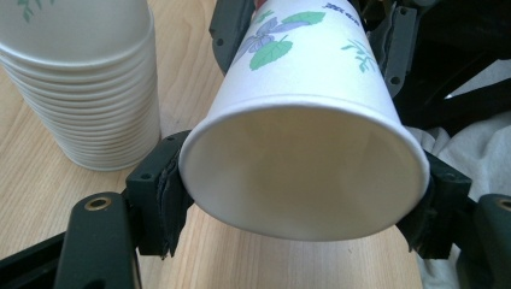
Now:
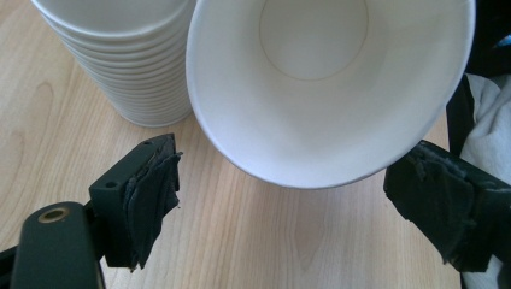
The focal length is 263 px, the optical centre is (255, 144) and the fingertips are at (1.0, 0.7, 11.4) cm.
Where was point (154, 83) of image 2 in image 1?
[106, 120]
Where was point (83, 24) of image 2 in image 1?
[29, 50]
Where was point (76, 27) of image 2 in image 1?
[20, 53]
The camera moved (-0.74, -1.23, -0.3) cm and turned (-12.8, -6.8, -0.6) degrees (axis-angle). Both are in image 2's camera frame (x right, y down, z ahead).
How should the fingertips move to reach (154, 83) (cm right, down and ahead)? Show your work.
Same point in image 1: (106, 120)
Lens distortion: small
With the camera's turn undone = (106, 120) rotated by (12.8, 6.8, 0.6) degrees = (140, 60)
Shift in y = 60 - 83 = -23 px
Pixels from centre = 60 - 144 = -84 px
Depth = (focal length · move down - pixels from centre · move ahead) / shift = (263 · (-1.23) - (-84) · (-0.3)) / (-23) = (-323.49 - 25.2) / (-23) = -348.69 / (-23) = 15.2 cm
Right of the camera = (x - centre x) · depth / focal length = (154 - 255) · 15.2 / 263 = -5.8 cm
Down from the camera = (y - centre y) · depth / focal length = (83 - 144) · 15.2 / 263 = -3.5 cm
From the fingertips = (right, down, depth) - fingertips = (-5.8, -3.5, 15.2) - (1.0, 0.7, 11.4) = (-6.8, -4.2, 3.8) cm
Would closing now pinch that exact spot? no
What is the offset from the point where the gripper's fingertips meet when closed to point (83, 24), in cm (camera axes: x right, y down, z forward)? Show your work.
Same point in image 1: (29, 50)
Lens distortion: small
With the camera's turn undone = (29, 50) rotated by (12.8, 6.8, 0.6) degrees = (59, -13)
Shift in y = -13 - 24 = -37 px
Pixels from centre = -13 - 144 = -157 px
Depth = (focal length · move down - pixels from centre · move ahead) / shift = (263 · (-1.23) - (-157) · (-0.3)) / (-37) = (-323.49 - 47.1) / (-37) = -370.59 / (-37) = 10.0 cm
Right of the camera = (x - centre x) · depth / focal length = (83 - 255) · 10.0 / 263 = -6.5 cm
Down from the camera = (y - centre y) · depth / focal length = (24 - 144) · 10.0 / 263 = -4.6 cm
From the fingertips = (right, down, depth) - fingertips = (-6.5, -4.6, 10.0) - (1.0, 0.7, 11.4) = (-7.5, -5.3, -1.4) cm
Would closing now pinch that exact spot? no
